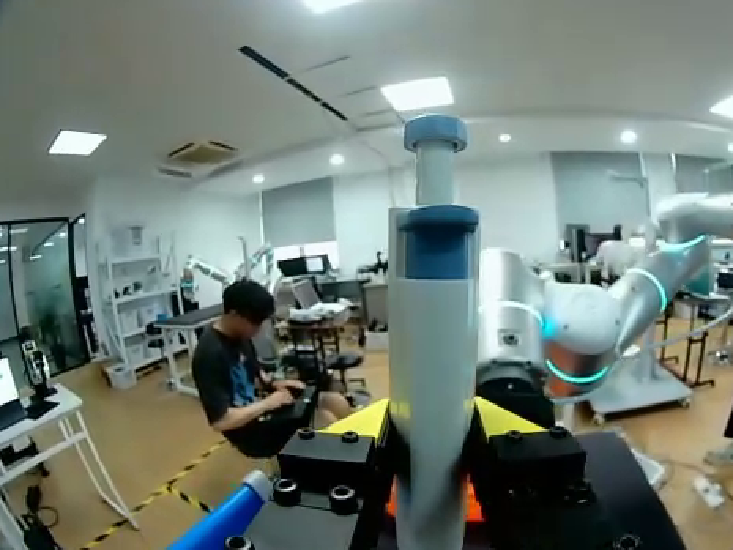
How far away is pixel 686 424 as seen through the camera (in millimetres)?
1176

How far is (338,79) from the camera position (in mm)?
2438

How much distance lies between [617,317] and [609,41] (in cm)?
251.8

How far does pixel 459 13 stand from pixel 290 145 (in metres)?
2.91

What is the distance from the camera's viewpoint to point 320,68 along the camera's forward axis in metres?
2.21

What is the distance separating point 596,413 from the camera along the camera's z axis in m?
1.60

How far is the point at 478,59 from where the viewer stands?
6.936 ft

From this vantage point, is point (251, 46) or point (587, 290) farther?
point (251, 46)

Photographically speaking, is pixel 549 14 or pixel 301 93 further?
pixel 301 93

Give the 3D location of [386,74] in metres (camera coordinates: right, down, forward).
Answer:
(0.102, -1.651, 2.416)

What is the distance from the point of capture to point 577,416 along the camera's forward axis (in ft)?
5.70

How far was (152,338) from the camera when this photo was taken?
300.2 cm

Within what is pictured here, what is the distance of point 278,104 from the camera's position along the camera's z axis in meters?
2.77

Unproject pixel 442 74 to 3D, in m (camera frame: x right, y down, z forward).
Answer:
(0.569, -1.704, 2.422)

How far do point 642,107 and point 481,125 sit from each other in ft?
6.47

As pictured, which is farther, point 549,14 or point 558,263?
point 558,263

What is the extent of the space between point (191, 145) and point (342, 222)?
2956 millimetres
